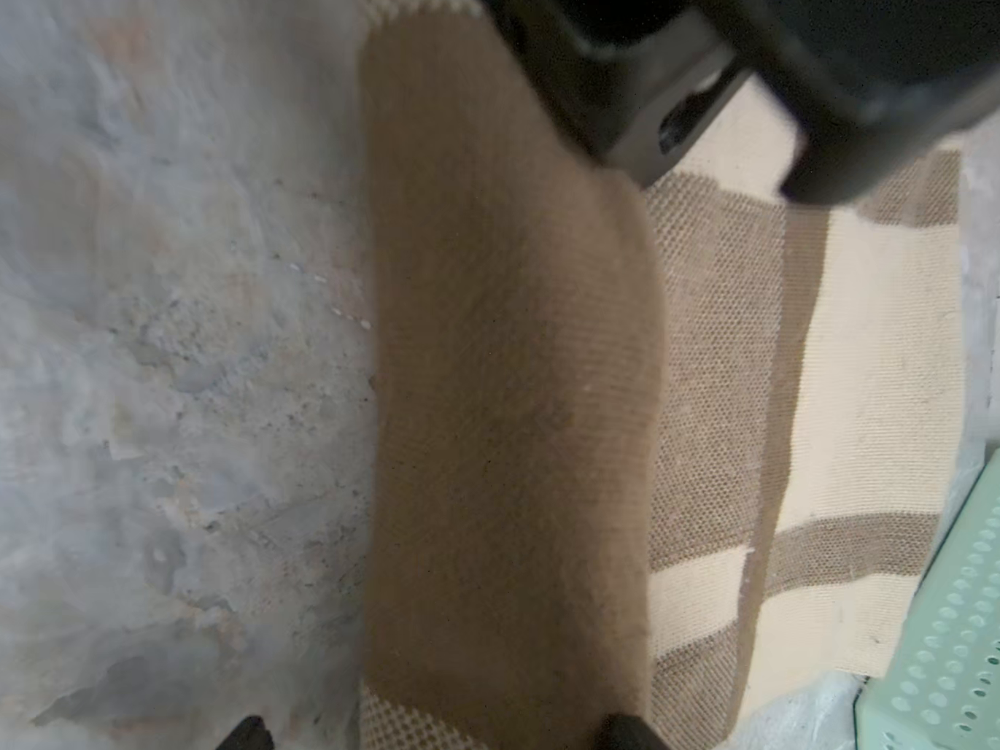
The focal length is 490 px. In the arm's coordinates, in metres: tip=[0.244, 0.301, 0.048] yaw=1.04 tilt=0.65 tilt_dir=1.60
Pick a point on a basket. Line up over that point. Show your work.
Basket: pixel (966, 718)
Spot straight below the gripper: (448, 723)
Offset right in the image ≈ 0.383 m
Offset up in the image ≈ -0.136 m
Image right, in the arm's axes = (cos(yaw), sin(yaw)) = (cos(1.04), sin(1.04)) = (0.506, 0.862)
Image up, in the arm's axes = (-sin(yaw), cos(yaw)) = (-0.862, 0.506)
Move = offset right × image right + offset up × image up = 0.383 × (0.506, 0.862) + (-0.136) × (-0.862, 0.506) = (0.311, 0.261) m
Goal = tip + move = (0.244, 0.301) + (0.311, 0.261) = (0.555, 0.562) m
Distance to move = √(0.311² + 0.261²) = 0.406 m
Already lined up (within 0.02 m)? 0.406 ≥ 0.02, so no
